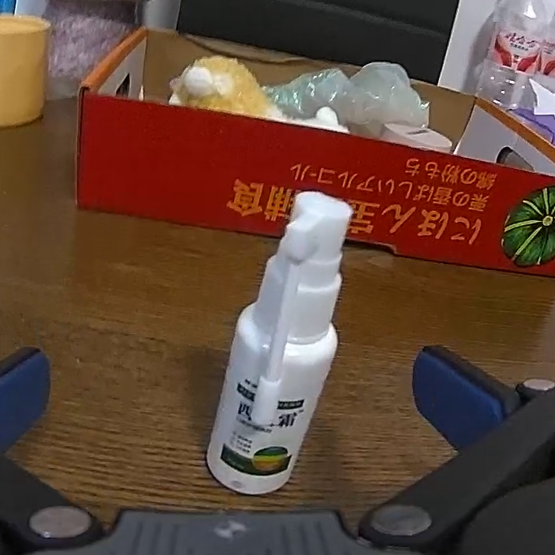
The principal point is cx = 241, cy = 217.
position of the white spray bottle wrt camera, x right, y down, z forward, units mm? [13, 36, 144]
